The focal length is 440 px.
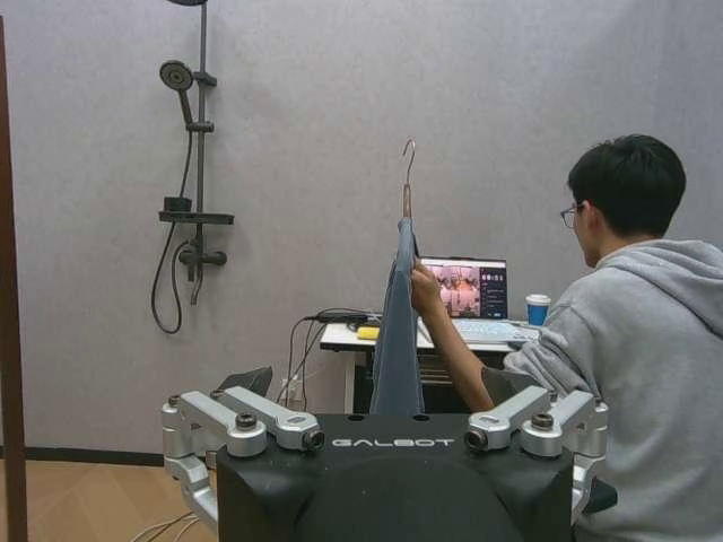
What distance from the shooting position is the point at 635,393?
2.213ft

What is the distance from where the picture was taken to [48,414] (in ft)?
6.395

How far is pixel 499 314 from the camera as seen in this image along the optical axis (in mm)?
1646

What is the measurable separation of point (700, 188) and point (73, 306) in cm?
248.9

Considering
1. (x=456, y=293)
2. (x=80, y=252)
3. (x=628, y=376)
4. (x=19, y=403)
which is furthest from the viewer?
(x=80, y=252)

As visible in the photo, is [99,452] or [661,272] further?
[99,452]

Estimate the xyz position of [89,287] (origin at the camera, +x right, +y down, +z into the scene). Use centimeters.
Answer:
(-115.1, 5.6, 189.2)

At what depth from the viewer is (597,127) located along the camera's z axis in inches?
70.04

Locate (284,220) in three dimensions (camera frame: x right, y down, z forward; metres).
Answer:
(-0.302, -0.224, 1.847)

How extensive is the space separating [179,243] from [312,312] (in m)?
0.632

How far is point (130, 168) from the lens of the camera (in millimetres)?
1841

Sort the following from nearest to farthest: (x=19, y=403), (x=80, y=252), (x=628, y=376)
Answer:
(x=628, y=376) → (x=19, y=403) → (x=80, y=252)

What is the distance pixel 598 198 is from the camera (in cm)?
83.5

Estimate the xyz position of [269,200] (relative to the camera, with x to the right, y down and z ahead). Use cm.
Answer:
(-36.3, -30.9, 184.0)

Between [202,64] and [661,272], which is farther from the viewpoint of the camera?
[202,64]

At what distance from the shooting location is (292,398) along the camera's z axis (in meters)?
1.901

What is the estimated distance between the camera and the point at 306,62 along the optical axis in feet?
5.851

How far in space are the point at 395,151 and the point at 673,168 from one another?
1148 millimetres

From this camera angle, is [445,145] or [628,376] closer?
[628,376]

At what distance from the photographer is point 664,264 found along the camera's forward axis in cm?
71.2

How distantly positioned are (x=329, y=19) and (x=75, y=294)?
1575 millimetres

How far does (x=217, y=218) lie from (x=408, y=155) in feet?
2.625

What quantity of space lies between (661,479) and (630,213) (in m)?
0.446
